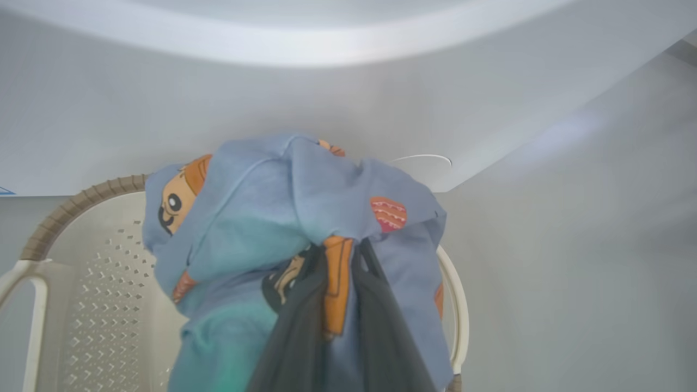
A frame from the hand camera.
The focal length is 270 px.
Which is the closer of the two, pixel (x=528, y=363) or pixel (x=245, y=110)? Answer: pixel (x=245, y=110)
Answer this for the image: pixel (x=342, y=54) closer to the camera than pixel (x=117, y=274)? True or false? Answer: True.
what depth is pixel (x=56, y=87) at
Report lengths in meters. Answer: 0.142
